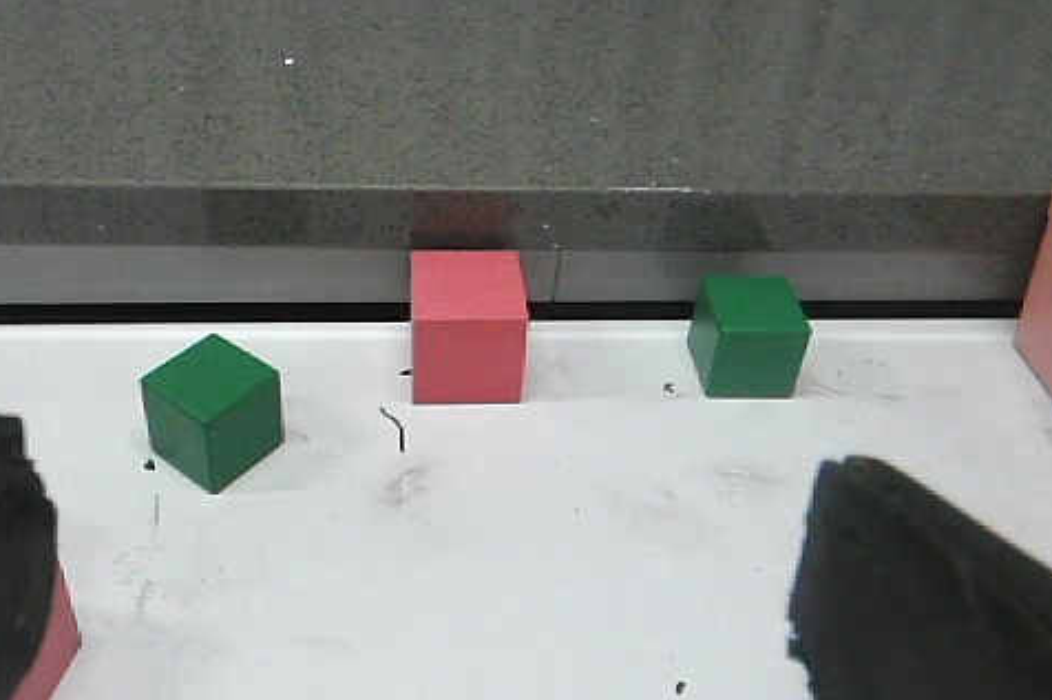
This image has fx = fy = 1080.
is the green cube at pixel (x=211, y=400) less than 9.3 cm across
A) No
B) Yes
B) Yes
left or right: which way must the green cube at pixel (x=211, y=400) shift to be centred horizontally in the frame?
A) right
B) left
A) right
